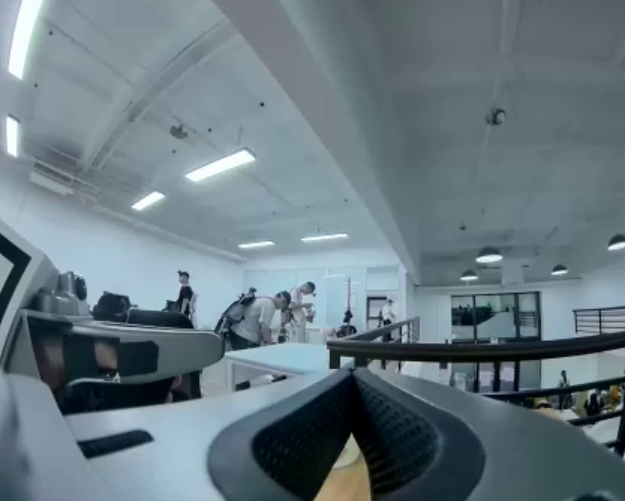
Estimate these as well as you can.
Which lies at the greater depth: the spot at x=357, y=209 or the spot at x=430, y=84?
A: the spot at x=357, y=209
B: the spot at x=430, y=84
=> A
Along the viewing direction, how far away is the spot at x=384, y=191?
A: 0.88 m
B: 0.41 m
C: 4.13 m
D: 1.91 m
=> D
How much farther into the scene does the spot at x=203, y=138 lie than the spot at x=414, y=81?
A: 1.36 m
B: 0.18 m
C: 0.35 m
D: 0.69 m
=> A
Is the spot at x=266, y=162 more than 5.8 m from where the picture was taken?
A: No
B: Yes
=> A
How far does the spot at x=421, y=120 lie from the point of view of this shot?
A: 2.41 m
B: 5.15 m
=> A
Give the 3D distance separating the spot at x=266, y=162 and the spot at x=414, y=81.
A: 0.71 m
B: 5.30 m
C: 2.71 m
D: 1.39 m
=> C
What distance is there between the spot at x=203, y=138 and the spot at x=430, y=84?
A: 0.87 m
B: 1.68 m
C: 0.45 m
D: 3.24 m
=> D
